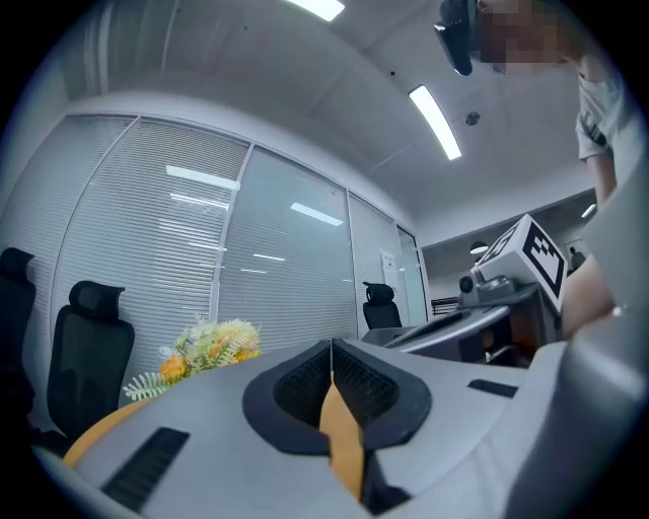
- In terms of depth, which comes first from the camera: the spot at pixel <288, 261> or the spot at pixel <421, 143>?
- the spot at pixel <288, 261>
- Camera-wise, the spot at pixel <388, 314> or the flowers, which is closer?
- the flowers
